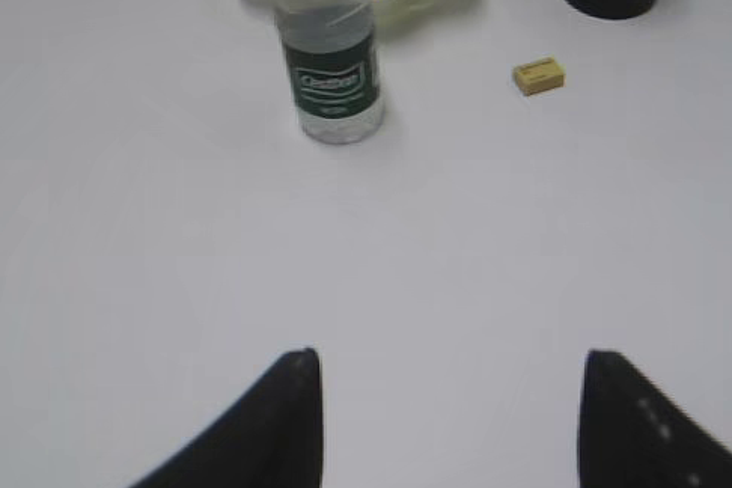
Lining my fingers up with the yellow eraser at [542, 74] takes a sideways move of 6.7 centimeters right.
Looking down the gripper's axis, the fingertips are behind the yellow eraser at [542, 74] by 40.3 centimeters.
